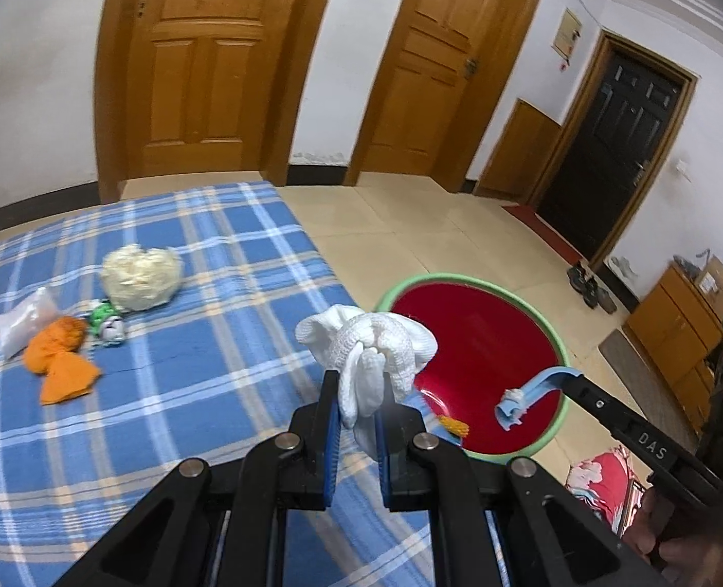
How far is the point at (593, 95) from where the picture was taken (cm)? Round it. around 180 centimeters
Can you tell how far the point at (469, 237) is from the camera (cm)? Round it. around 177 centimeters
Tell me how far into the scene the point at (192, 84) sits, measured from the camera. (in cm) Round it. around 113 centimeters
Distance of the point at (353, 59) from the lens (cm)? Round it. around 121 centimeters
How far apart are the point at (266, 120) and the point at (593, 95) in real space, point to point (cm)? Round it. around 271 centimeters
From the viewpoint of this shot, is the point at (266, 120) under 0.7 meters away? no
